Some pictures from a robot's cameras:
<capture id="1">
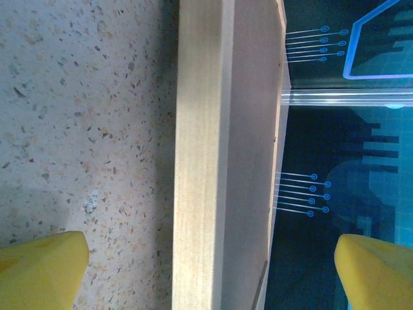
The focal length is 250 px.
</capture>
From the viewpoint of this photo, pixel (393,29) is 519 mm away.
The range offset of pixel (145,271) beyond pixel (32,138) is 69 mm.
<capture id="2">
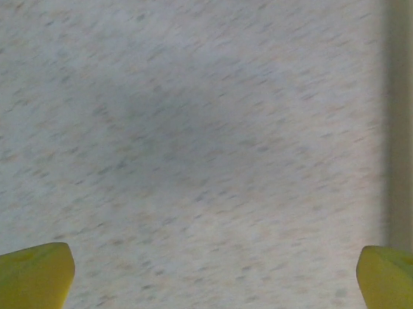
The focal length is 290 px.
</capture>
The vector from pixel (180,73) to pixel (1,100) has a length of 116 mm.
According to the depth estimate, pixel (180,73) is 203 mm from the camera.
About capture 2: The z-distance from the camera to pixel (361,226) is 194 mm.
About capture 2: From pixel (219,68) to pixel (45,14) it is 126 mm.
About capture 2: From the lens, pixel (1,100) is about 181 mm away.
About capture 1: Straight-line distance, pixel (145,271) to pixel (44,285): 92 mm.
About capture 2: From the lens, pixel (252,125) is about 201 mm away.
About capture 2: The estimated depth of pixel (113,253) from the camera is 169 mm.
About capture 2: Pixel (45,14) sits 199 mm from the camera.
